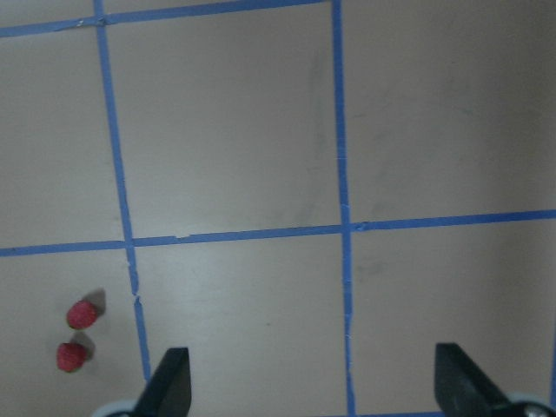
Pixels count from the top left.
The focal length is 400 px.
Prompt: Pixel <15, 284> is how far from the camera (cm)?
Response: approx. 47.5 centimeters

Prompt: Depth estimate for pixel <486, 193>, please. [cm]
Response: approx. 43.2 centimeters

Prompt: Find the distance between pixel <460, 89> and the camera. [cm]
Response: approx. 41.3 centimeters

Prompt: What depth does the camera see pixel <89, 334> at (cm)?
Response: approx. 48.4 centimeters

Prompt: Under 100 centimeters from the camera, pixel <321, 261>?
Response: yep

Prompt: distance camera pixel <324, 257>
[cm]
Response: approx. 45.3 centimeters

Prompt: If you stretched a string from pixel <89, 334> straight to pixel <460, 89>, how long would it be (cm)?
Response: approx. 50.1 centimeters

